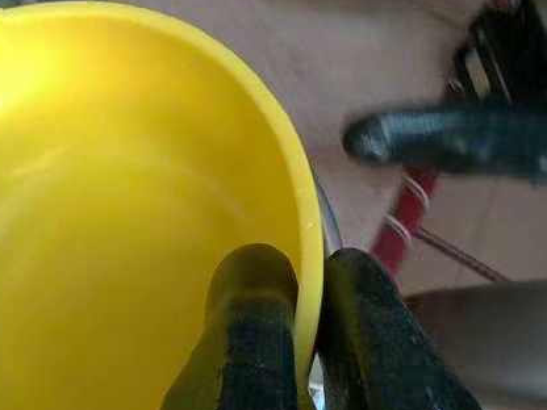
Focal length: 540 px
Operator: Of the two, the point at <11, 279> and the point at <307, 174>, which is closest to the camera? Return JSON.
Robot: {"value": "point at <307, 174>"}
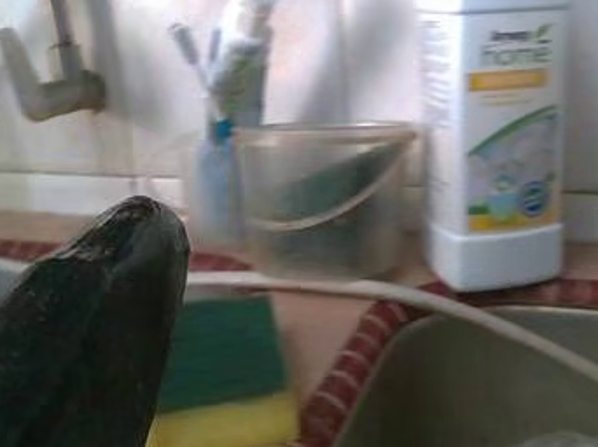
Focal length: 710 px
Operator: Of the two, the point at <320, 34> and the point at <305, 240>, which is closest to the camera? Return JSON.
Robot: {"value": "point at <305, 240>"}
